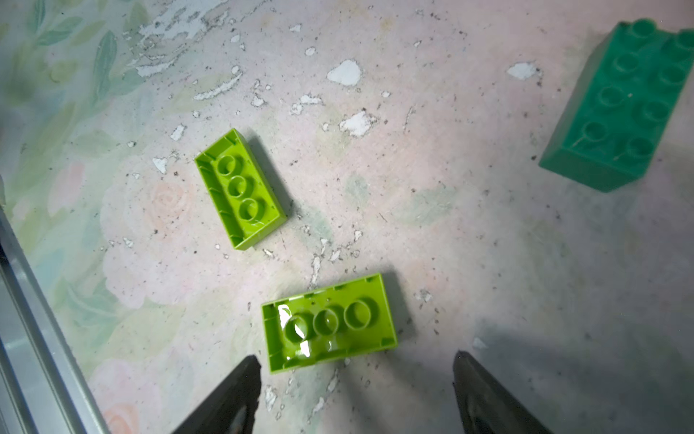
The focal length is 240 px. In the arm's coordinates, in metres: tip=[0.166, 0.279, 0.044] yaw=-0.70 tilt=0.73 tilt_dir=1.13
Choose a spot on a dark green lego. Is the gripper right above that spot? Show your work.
Dark green lego: at (620, 109)
Going straight down, the gripper lands at: (360, 353)
Gap right in the picture ≈ 0.114 m
Gap up in the picture ≈ 0.096 m
Picture right, in the arm's axes = (cos(yaw), sin(yaw)) = (cos(-0.70), sin(-0.70)) = (0.765, -0.644)
Picture up, in the arm's axes = (-sin(yaw), cos(yaw)) = (0.644, 0.765)
Move = gap right * picture right + gap up * picture up = 0.114 * (0.765, -0.644) + 0.096 * (0.644, 0.765) = (0.149, 0.000) m
Target = tip + move = (0.166, 0.279) + (0.149, 0.000) = (0.315, 0.279) m
Length of the move = sqrt(0.149^2 + 0.000^2) = 0.149 m
Lined up (within 0.02 m)? 0.149 >= 0.02, so no
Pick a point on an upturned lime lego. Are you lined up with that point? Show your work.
Upturned lime lego: at (329, 323)
Going straight down, the gripper lands at: (360, 353)
Gap right in the picture ≈ -0.017 m
Gap up in the picture ≈ 0.011 m
Picture right, in the arm's axes = (cos(yaw), sin(yaw)) = (cos(-0.70), sin(-0.70)) = (0.765, -0.644)
Picture up, in the arm's axes = (-sin(yaw), cos(yaw)) = (0.644, 0.765)
Move = gap right * picture right + gap up * picture up = -0.017 * (0.765, -0.644) + 0.011 * (0.644, 0.765) = (-0.006, 0.019) m
Target = tip + move = (0.166, 0.279) + (-0.006, 0.019) = (0.160, 0.298) m
Length of the move = sqrt((-0.006)^2 + 0.019^2) = 0.01992 m
Lined up (within 0.02 m)? 0.01992 < 0.02, so yes
